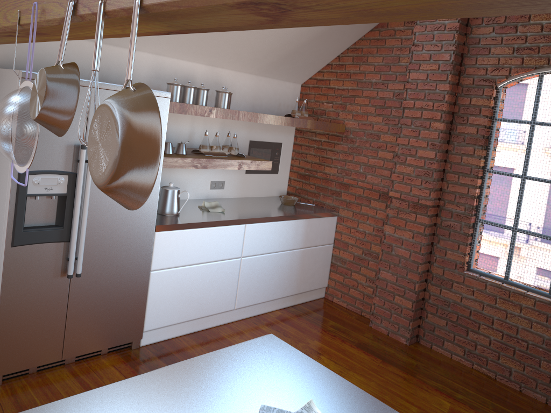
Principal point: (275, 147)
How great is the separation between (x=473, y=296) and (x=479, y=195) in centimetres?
77

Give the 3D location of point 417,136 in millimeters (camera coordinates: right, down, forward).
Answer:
(1169, -83, 3889)

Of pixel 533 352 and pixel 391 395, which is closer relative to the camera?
pixel 391 395

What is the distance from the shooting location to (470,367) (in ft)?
11.9

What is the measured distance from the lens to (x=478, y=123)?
144 inches

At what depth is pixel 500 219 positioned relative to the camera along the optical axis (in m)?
6.71

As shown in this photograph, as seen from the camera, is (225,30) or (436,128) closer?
(225,30)

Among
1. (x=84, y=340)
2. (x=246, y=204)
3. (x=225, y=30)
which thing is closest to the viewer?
(x=225, y=30)

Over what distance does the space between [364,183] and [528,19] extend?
6.17 feet

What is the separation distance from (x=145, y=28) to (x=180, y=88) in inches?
92.8

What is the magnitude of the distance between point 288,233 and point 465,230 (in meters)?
1.44

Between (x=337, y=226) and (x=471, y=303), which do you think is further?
(x=337, y=226)

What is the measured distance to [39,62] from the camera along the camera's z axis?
3.22 m

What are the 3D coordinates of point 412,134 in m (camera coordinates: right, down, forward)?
(1.13, -0.11, 3.91)

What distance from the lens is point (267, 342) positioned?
1.70 m

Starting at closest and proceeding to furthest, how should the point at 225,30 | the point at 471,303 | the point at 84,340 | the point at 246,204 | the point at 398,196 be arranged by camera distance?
the point at 225,30, the point at 84,340, the point at 471,303, the point at 398,196, the point at 246,204

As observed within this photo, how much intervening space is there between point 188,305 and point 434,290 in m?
1.97

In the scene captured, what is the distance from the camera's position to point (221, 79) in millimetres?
4296

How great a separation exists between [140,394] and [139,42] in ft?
9.27

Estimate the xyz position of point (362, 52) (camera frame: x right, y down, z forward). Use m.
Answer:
(0.83, -0.89, 4.47)

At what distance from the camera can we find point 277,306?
4202 millimetres

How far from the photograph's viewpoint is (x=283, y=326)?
3.90 metres

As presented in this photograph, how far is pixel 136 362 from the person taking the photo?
3.08 metres
